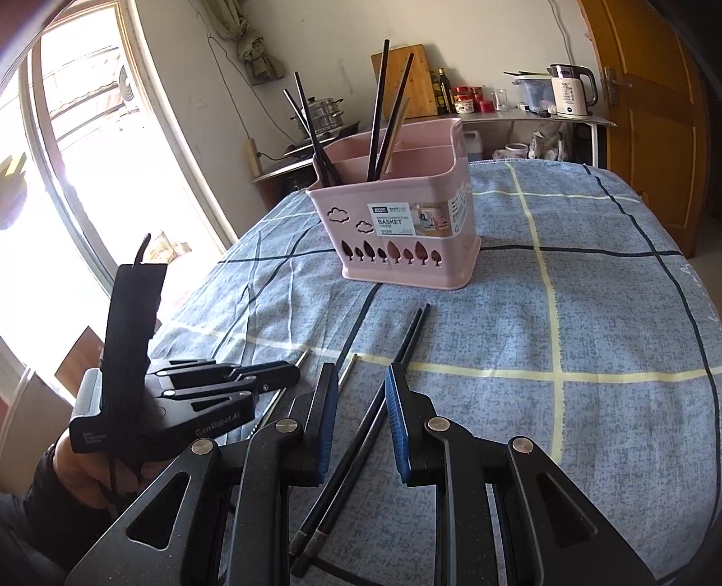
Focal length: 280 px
The spot at pixel <210, 285> has a depth from the camera of 42.8 cm.
The spot at pixel <169, 327> lies at a distance from the spot at pixel <332, 127> of about 126.7 cm.
The picture puts the spot at pixel <192, 265> at a depth of 274.3 cm.
The camera sees the spot at pixel <417, 172> at a depth of 22.5 cm.
The spot at pixel <169, 327> sits deeper in the scene than the spot at pixel <372, 272>, by 8.6 cm.
The estimated depth of the spot at pixel <332, 127> from the camera is 121.3 cm.
The range from the camera to the spot at pixel <419, 119> is 114.0 cm.
